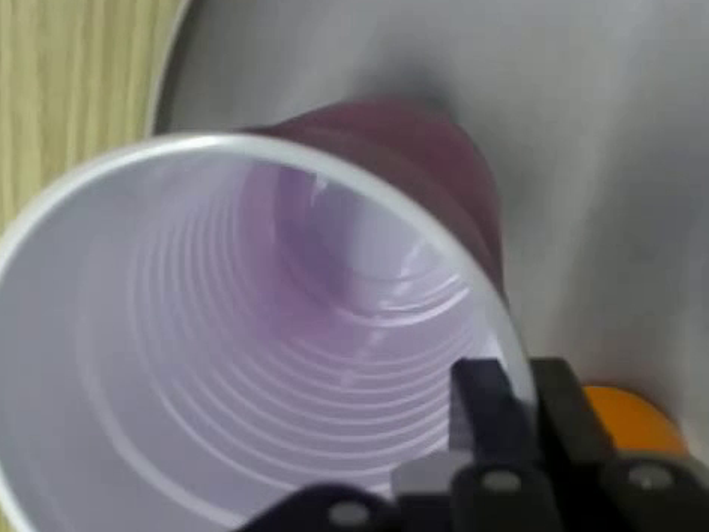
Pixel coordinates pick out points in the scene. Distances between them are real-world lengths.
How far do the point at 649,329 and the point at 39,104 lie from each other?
0.181 meters

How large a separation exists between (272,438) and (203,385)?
18mm

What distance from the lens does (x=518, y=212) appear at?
0.996 feet

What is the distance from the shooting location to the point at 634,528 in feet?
0.387

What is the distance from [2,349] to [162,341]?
5.0cm

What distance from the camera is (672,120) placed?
293 mm

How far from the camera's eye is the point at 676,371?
1.040 ft

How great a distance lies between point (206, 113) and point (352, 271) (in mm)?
58

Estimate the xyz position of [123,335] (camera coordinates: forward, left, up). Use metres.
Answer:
(0.206, 0.044, -0.013)

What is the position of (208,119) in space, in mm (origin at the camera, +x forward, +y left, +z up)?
(298, 40, 39)

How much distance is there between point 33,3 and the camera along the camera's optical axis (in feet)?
0.962

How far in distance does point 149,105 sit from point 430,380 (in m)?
0.108

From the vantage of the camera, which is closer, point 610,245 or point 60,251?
point 60,251

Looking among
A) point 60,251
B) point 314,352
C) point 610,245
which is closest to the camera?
point 60,251

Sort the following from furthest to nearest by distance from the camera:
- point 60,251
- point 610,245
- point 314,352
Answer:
point 610,245 → point 314,352 → point 60,251

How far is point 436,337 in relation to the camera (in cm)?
28.4

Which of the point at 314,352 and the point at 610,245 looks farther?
the point at 610,245

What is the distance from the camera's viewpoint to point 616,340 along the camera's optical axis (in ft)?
1.033

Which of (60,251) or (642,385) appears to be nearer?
(60,251)

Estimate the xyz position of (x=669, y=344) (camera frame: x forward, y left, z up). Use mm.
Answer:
(314, -89, -23)

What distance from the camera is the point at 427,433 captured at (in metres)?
0.231

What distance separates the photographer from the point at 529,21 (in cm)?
28.6
